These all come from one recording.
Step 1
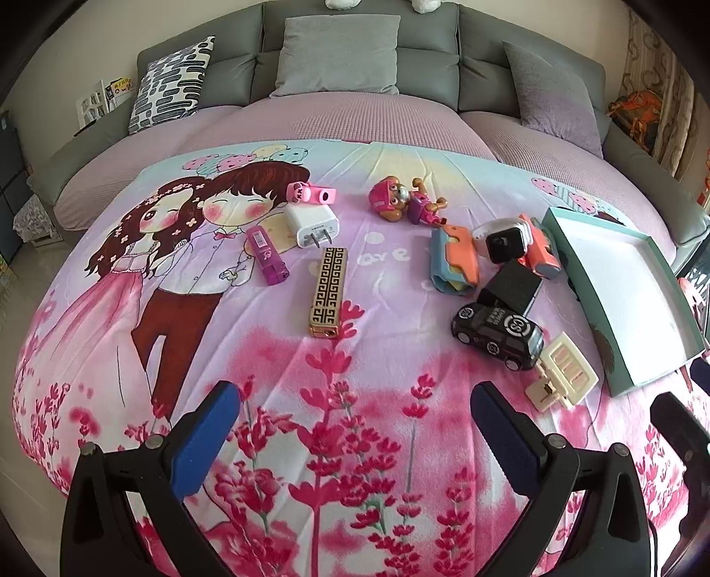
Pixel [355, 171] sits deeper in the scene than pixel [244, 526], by 8.4 inches.
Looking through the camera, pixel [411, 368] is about 7.0 inches away.
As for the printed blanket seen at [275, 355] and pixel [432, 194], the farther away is pixel [432, 194].
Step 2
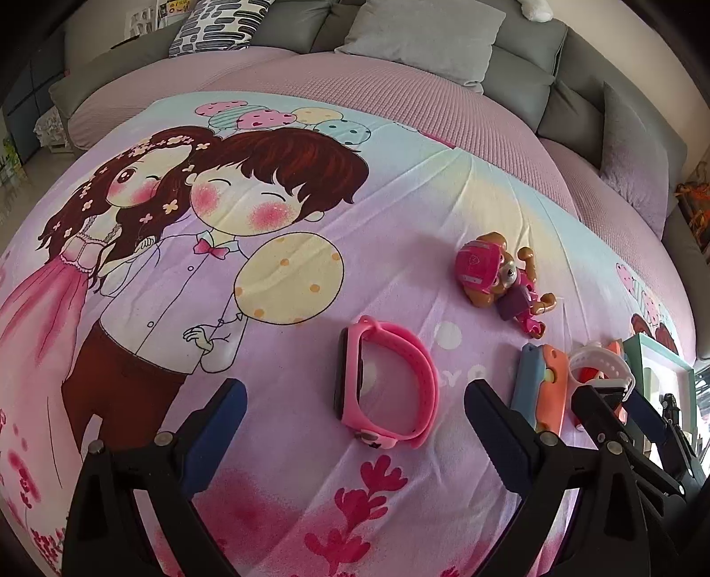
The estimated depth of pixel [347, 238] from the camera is 6.8 inches.
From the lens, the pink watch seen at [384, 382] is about 5.3 inches away.
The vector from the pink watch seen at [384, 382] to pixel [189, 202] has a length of 7.2 inches.
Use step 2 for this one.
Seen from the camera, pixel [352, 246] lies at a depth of 6.7 inches.
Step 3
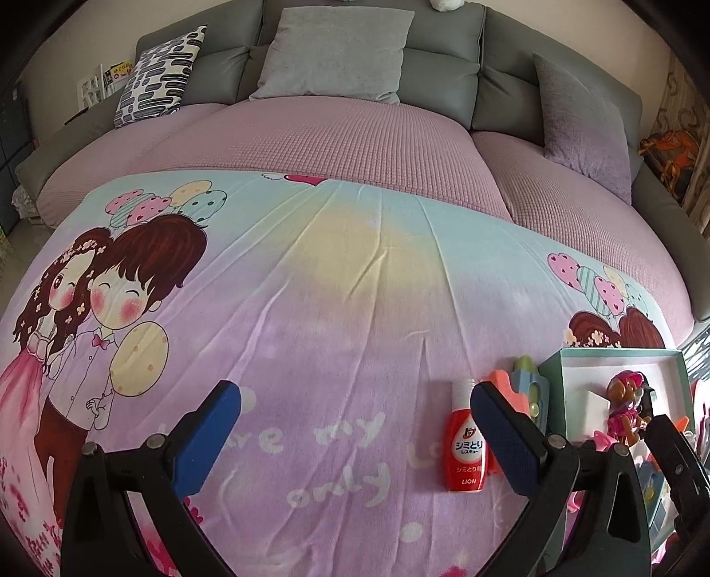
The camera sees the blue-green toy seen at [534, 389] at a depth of 6.0 inches.
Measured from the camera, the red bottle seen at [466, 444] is 5.3 inches away.
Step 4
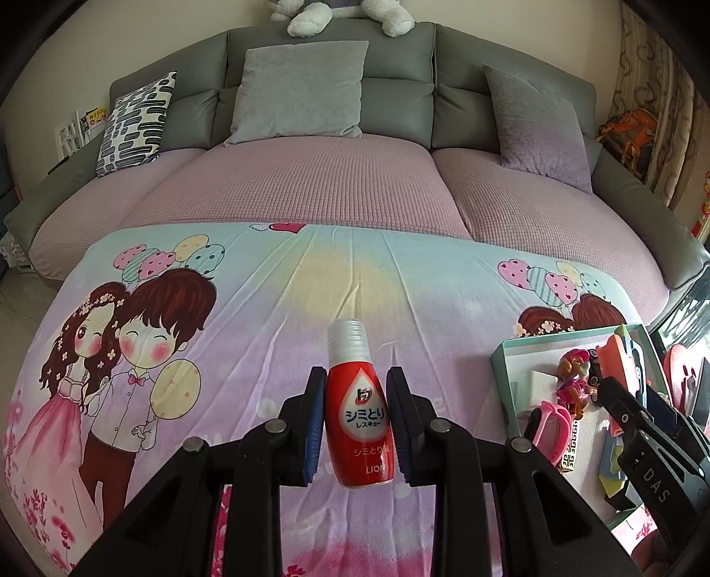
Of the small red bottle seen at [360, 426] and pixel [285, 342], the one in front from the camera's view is the small red bottle seen at [360, 426].
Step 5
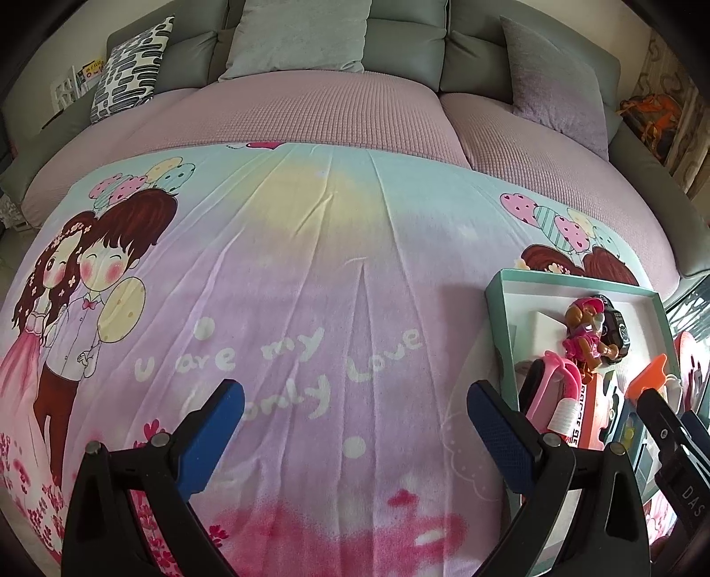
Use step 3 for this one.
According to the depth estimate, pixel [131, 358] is 6.3 inches from the camera.
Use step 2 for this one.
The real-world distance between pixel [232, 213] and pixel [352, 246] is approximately 3.4 inches.
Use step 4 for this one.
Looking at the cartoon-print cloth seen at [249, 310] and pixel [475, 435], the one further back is the cartoon-print cloth seen at [249, 310].
